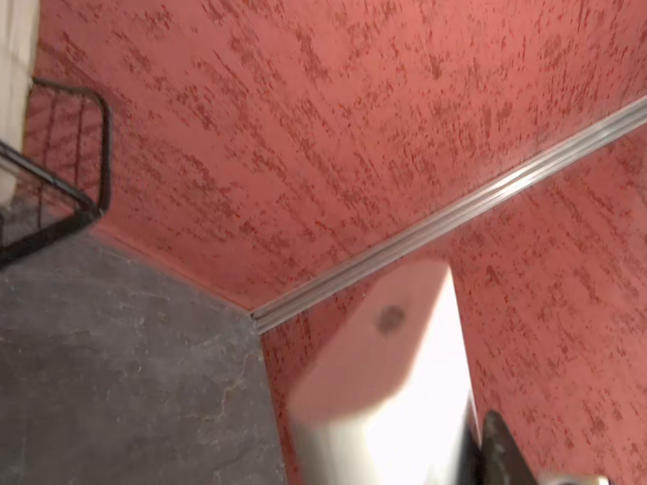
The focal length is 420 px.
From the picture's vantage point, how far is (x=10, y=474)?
1.272ft

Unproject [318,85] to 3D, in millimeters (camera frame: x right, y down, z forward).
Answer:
(-3, -178, 507)

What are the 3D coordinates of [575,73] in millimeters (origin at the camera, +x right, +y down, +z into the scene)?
(412, -260, 598)

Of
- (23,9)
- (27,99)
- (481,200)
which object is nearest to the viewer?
(27,99)

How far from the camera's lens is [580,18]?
51.1cm

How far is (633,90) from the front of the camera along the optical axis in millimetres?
686

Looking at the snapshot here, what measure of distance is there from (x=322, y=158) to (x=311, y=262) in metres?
0.27

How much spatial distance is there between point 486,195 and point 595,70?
29.4 centimetres

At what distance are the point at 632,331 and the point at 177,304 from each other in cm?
71.4

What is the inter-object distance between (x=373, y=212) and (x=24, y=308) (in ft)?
1.55

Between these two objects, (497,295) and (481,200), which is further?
(481,200)

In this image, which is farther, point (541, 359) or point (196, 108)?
point (541, 359)

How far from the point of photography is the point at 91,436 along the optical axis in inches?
18.03

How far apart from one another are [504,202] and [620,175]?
0.24 metres

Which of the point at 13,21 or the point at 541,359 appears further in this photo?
the point at 541,359

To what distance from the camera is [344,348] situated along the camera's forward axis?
0.233 feet

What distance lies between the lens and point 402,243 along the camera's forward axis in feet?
2.77

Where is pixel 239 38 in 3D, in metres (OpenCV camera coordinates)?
(-0.081, -0.195, 0.440)

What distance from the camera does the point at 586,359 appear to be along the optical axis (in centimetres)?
64.2

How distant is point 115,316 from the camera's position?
54.7cm

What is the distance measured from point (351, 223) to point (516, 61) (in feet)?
1.24

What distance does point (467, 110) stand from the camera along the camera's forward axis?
0.61 meters

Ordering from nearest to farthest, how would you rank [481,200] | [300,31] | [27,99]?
[27,99], [300,31], [481,200]
